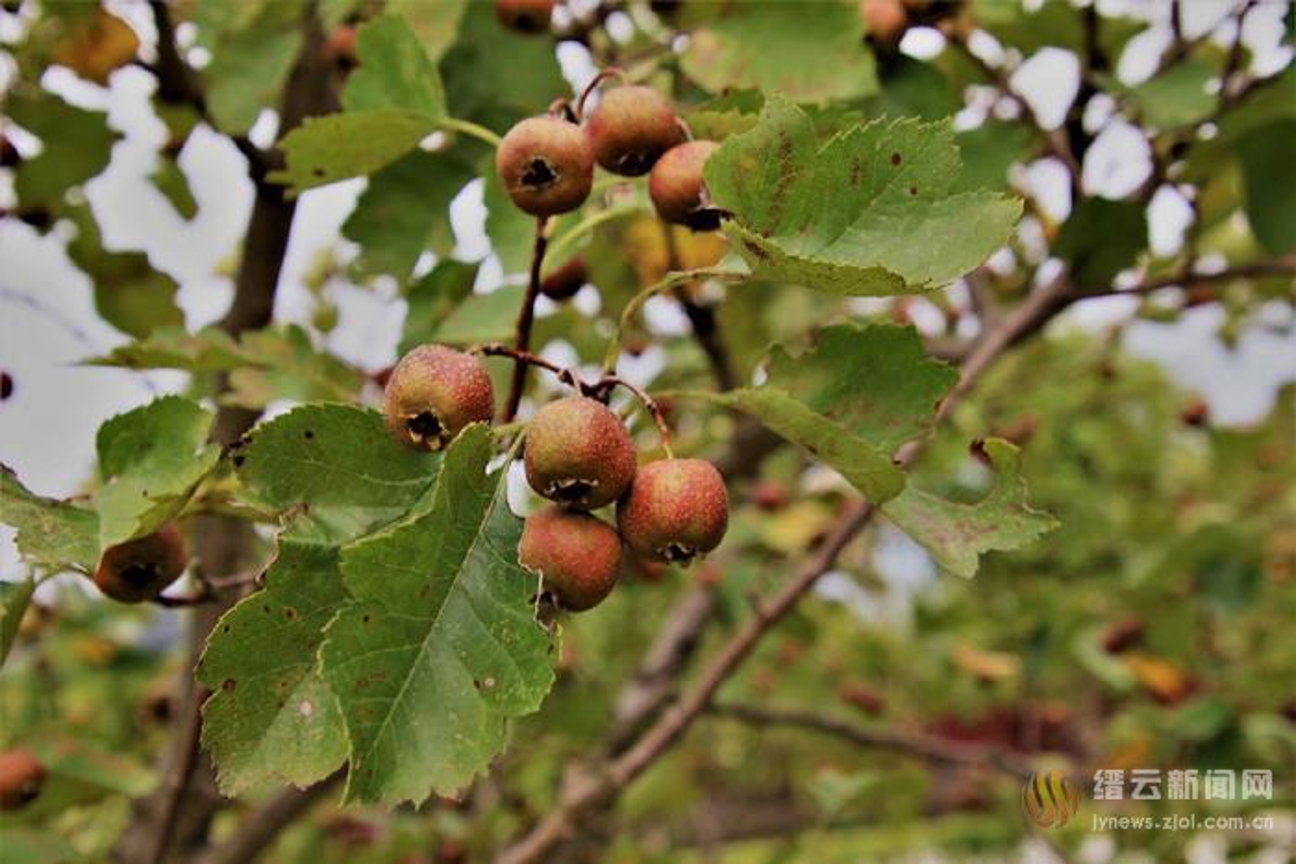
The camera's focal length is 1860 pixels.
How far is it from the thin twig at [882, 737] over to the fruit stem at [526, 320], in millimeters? about 316 mm
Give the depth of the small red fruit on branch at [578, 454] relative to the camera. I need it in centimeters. about 27.2 cm
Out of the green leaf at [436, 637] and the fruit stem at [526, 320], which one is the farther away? the fruit stem
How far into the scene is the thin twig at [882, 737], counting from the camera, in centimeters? about 58.4 cm
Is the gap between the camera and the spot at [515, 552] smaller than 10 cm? no
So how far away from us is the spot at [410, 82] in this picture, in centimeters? about 33.3 cm
